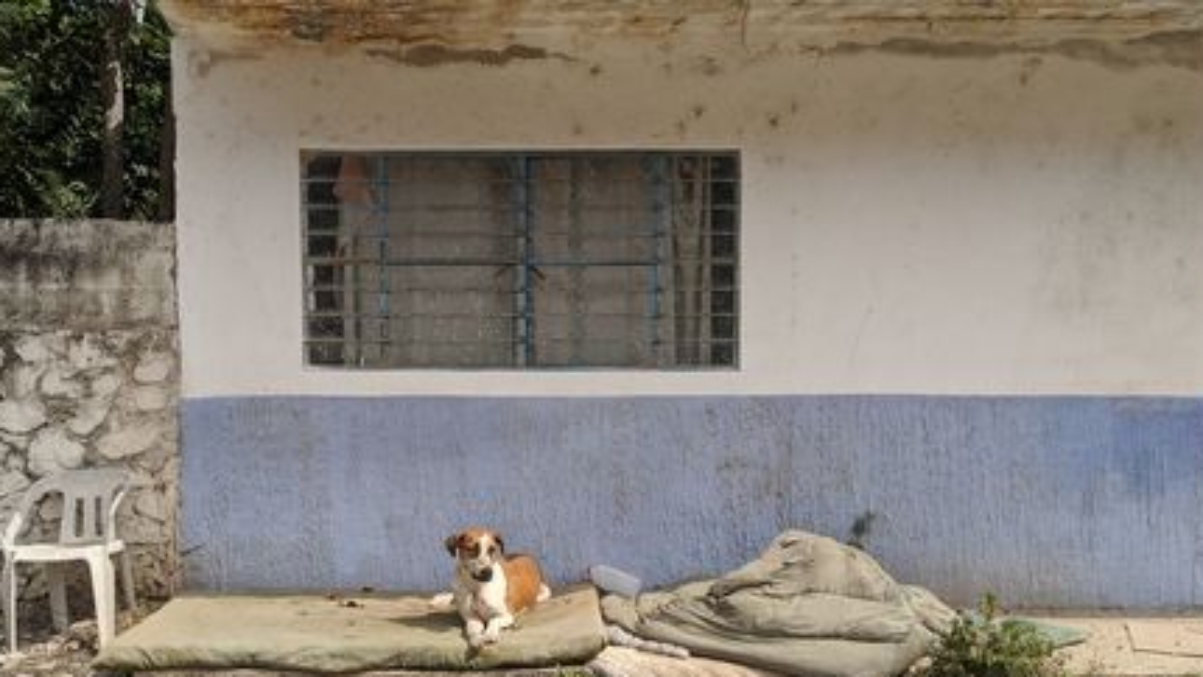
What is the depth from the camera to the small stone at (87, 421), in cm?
575.4
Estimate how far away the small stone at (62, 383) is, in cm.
573.2
